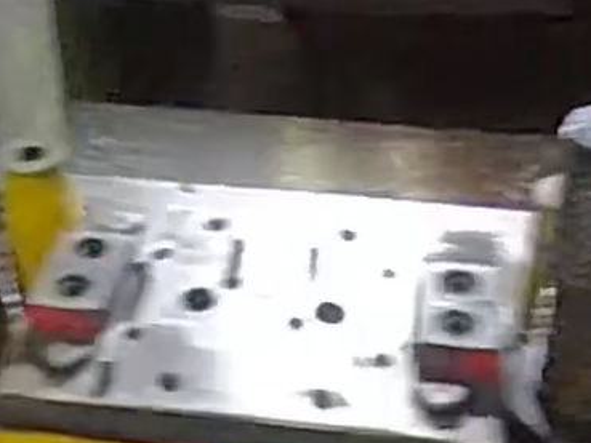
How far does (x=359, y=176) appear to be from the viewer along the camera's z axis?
4.657ft

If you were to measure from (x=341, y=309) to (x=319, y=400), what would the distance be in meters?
0.052

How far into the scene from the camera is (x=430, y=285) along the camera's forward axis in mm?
559

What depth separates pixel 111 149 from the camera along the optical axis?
1.493m

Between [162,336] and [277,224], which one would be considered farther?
[277,224]

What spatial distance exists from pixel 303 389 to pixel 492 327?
9.1 centimetres

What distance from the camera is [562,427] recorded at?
552mm

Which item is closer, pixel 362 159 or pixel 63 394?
pixel 63 394

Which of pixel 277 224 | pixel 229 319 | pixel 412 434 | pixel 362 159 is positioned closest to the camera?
pixel 412 434

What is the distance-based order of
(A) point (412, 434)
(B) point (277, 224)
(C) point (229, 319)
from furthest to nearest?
(B) point (277, 224), (C) point (229, 319), (A) point (412, 434)

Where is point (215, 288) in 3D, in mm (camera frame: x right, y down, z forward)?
(-40, 34, 574)

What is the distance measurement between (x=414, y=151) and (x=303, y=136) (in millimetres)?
140

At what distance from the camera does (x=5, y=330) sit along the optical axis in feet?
1.954

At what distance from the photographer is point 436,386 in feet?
1.700

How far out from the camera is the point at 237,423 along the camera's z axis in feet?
1.717

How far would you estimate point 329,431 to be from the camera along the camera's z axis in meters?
0.517

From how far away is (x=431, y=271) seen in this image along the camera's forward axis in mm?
570

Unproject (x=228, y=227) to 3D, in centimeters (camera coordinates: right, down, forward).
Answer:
(-3.6, 0.3, 61.6)

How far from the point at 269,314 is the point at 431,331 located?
78 mm

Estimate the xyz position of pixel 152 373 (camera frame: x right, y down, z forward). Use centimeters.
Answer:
(-6.5, 6.9, 52.1)

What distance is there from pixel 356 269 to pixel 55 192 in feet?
0.649

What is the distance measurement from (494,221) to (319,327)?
0.452ft
